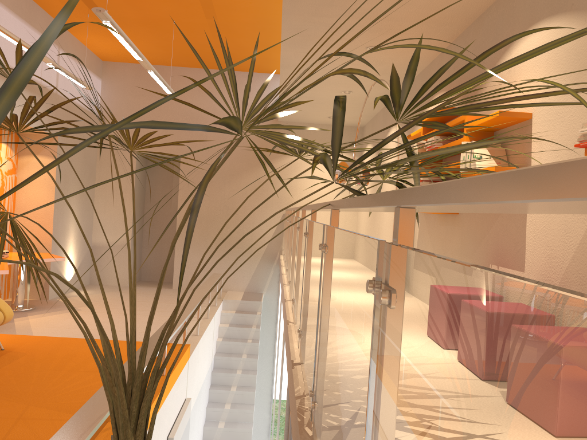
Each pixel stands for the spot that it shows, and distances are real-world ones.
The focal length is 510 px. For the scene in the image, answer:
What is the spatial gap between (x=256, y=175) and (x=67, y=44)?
3898mm

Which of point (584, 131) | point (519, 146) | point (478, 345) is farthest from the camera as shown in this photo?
point (519, 146)

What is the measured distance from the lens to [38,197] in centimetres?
801

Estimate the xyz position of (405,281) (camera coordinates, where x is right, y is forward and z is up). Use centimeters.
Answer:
(15, 69, -8)

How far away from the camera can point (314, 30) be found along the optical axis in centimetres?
488

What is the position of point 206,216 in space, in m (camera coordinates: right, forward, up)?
(-1.69, 9.87, 0.07)

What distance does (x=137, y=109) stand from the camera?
9786mm

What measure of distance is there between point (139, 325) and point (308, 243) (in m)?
4.87

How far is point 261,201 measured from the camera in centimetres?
990

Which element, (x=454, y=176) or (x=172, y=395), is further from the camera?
(x=172, y=395)

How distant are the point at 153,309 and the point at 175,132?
28.1ft

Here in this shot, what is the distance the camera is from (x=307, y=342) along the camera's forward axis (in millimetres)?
2263

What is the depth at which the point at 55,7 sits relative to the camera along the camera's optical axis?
7.15 m

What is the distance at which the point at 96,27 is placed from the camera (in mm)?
7877

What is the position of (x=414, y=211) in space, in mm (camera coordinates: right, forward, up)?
(201, 844, 14)

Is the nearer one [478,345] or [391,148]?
[478,345]

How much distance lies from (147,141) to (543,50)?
1951 millimetres

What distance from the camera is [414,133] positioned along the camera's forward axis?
208 inches

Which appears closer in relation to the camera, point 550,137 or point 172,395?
point 550,137

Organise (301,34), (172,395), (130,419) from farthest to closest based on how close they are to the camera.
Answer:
1. (301,34)
2. (172,395)
3. (130,419)

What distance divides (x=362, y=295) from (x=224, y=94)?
933cm

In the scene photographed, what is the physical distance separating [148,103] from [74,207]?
245 cm

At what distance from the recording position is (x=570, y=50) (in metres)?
2.88
